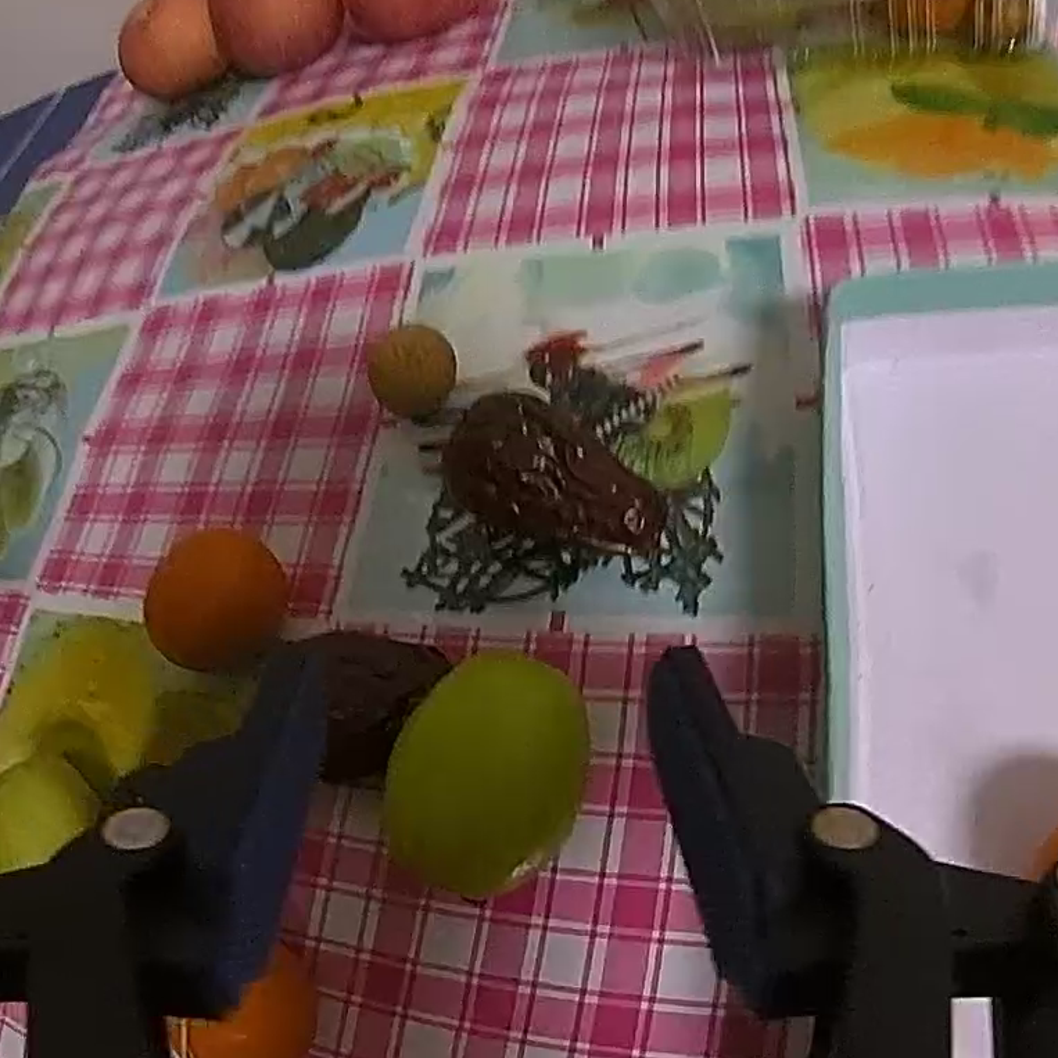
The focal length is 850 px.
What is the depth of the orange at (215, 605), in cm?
21.7
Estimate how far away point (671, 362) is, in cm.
22.4
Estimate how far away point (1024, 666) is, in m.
0.147
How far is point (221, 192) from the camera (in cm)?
34.6
